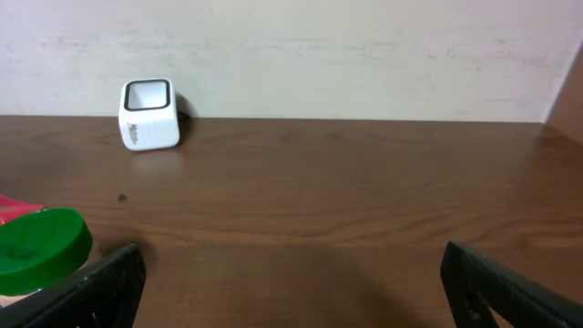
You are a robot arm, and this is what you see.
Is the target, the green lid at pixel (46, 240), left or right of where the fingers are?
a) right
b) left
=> b
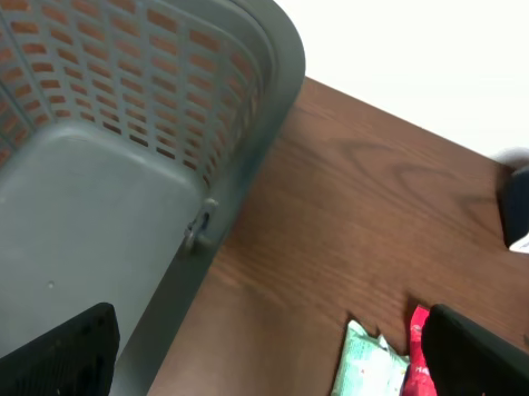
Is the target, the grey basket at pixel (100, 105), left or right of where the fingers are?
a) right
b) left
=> b
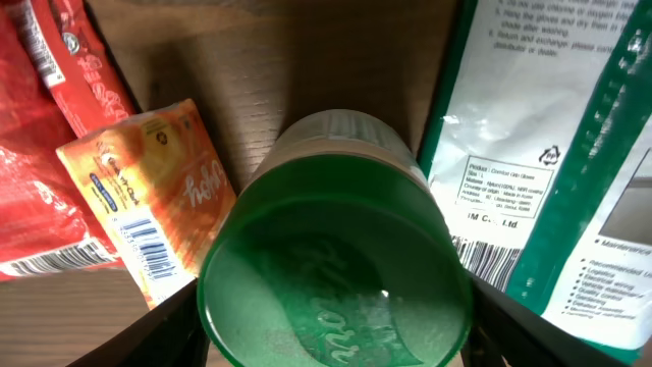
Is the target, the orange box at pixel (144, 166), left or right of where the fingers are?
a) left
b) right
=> a
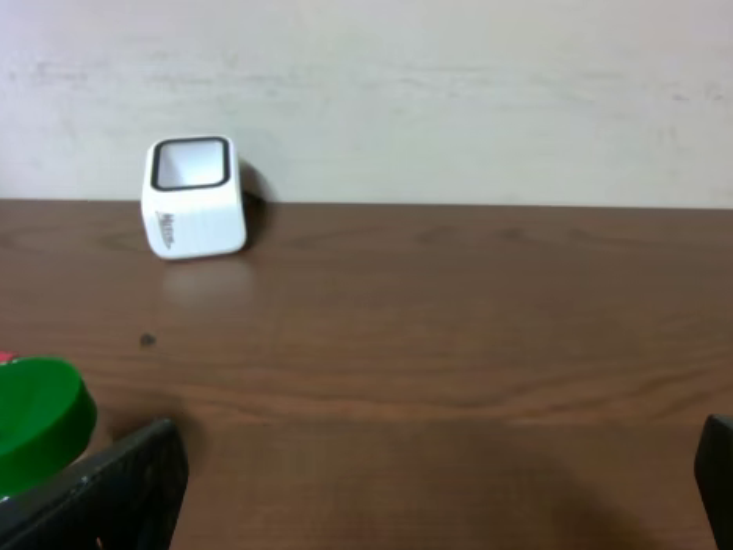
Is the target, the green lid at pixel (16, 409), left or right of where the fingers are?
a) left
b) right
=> a
